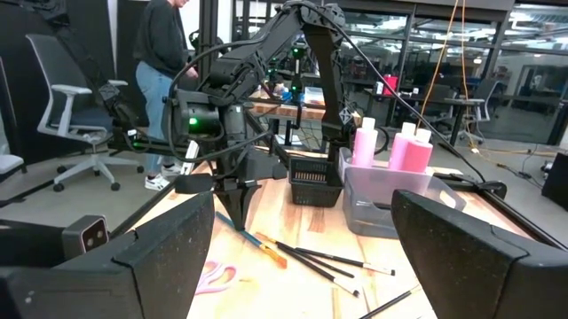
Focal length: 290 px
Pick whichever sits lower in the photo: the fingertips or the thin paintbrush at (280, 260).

The thin paintbrush at (280, 260) is lower in the photo.

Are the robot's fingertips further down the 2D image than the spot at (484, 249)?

No.

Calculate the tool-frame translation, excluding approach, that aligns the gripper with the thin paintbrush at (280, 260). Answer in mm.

Go 15 mm left and 231 mm down.

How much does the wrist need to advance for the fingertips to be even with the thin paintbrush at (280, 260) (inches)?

9.7 in in the pointing direction.

